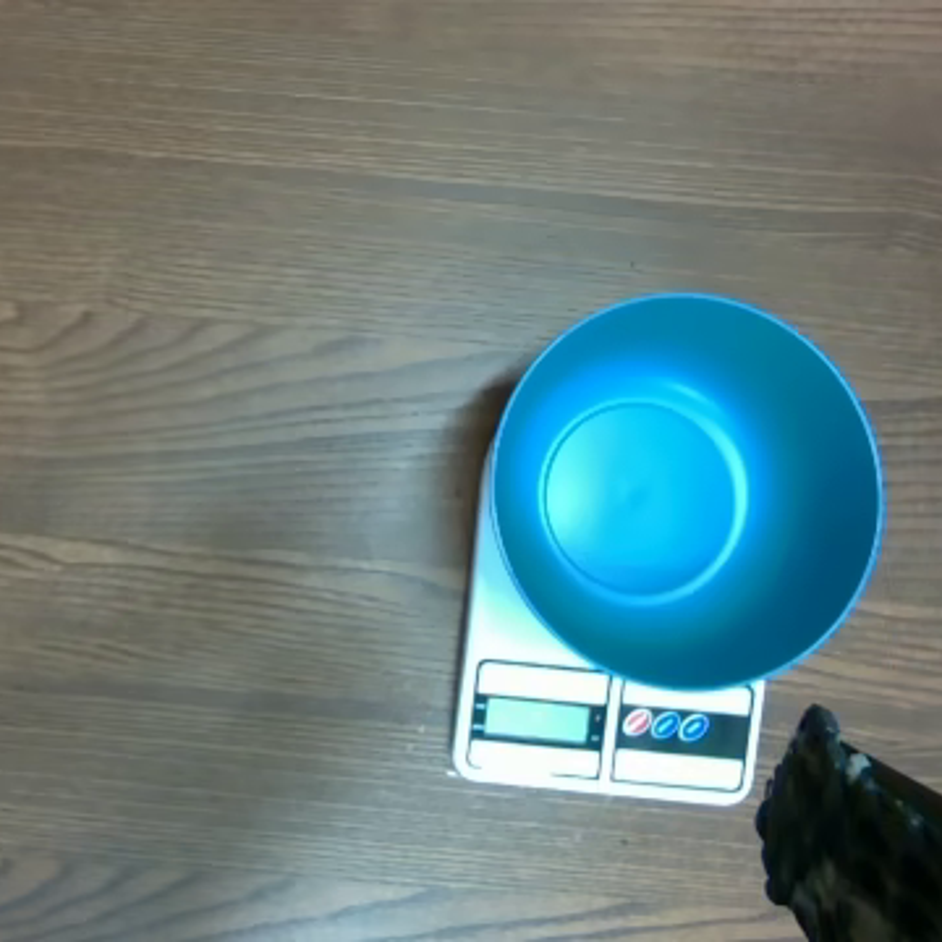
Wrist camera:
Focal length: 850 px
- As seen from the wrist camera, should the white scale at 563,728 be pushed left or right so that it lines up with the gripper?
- left
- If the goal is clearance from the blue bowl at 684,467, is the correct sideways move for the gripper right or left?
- left
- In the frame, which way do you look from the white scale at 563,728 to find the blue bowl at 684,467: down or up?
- up
